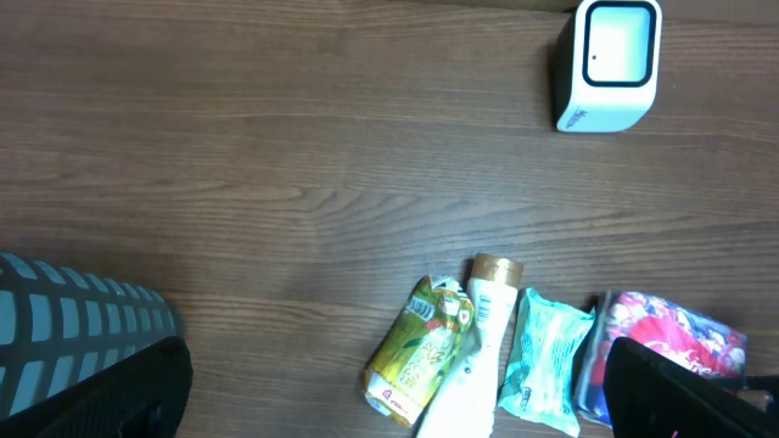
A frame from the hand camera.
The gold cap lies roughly 0.298 m from the fingertips.
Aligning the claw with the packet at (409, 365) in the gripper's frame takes 0.017 m right and 0.205 m down.
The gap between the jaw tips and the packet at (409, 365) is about 0.283 m.
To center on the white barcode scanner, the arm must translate right.
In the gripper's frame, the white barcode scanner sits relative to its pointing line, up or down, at 0.050 m up.
